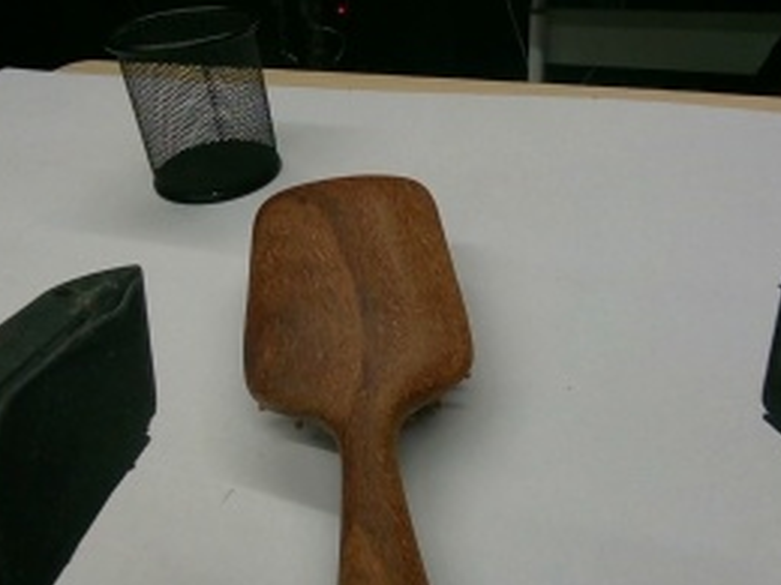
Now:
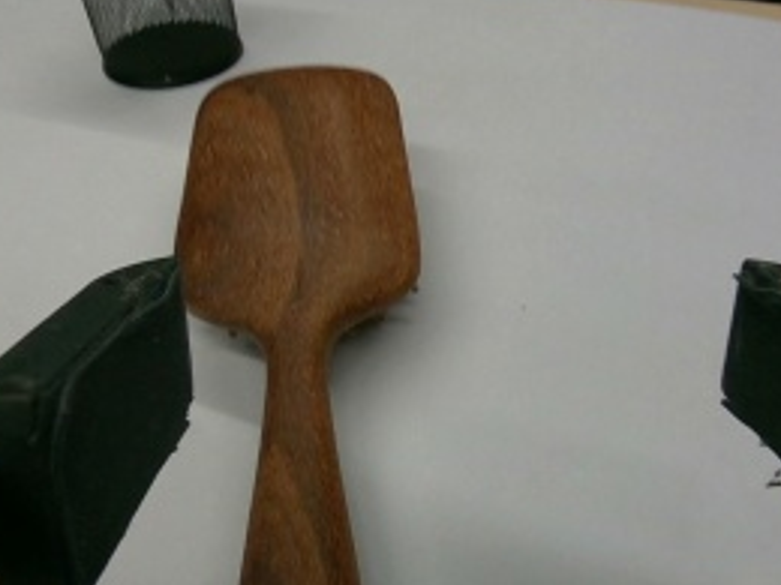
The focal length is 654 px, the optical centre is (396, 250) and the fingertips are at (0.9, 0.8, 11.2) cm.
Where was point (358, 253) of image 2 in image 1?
[417, 342]
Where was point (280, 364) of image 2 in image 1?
[354, 449]
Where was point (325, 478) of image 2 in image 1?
[406, 554]
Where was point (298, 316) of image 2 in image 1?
[367, 403]
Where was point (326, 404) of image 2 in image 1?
[399, 484]
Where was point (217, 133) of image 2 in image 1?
[276, 240]
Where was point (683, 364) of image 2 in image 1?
[729, 434]
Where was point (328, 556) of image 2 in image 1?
out of view
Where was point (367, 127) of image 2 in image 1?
[412, 228]
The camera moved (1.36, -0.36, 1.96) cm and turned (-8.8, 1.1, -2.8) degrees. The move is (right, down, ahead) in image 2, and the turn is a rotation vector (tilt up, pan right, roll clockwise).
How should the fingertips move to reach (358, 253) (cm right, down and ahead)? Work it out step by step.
In image 1: (417, 342)
Lens distortion: small
With the camera's turn undone = (417, 342) rotated by (8.8, -1.1, 2.8) degrees = (402, 242)
Parallax in x = 402 − 358 = 44 px
Pixels from centre = 402 − 396 = 6 px
Depth = (focal length × move right − pixels from centre × move ahead) ÷ parallax = (654 × 1.36 − 6 × 1.96) ÷ 44 = (889.44 − 11.76) ÷ 44 = 877.68 ÷ 44 = 19.9 cm
Right of the camera = (x − centre x) × depth ÷ focal length = (358 − 396) × 19.9 ÷ 654 = -1.2 cm
Down from the camera = (y − centre y) × depth ÷ focal length = (253 − 250) × 19.9 ÷ 654 = 0.1 cm
From the fingertips = (right, down, depth) − fingertips = (-1.2, 0.1, 19.9) − (0.9, 0.8, 11.2) = (-2.1, -0.7, 8.7) cm
Would closing now pinch that exact spot? no
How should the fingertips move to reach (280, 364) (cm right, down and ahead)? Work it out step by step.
In image 1: (354, 449)
Lens distortion: small
With the camera's turn undone = (354, 449) rotated by (8.8, -1.1, 2.8) degrees = (336, 341)
Parallax in x = 336 − 280 = 56 px
Pixels from centre = 336 − 396 = -60 px
Depth = (focal length × move right − pixels from centre × move ahead) ÷ parallax = (654 × 1.36 − (-60) × 1.96) ÷ 56 = (889.44 − (-117.6)) ÷ 56 = 1007.04 ÷ 56 = 18.0 cm
Right of the camera = (x − centre x) × depth ÷ focal length = (280 − 396) × 18.0 ÷ 654 = -3.2 cm
Down from the camera = (y − centre y) × depth ÷ focal length = (364 − 250) × 18.0 ÷ 654 = 3.1 cm
From the fingertips = (right, down, depth) − fingertips = (-3.2, 3.1, 18.0) − (0.9, 0.8, 11.2) = (-4.1, 2.3, 6.8) cm
Would closing now pinch that exact spot? no
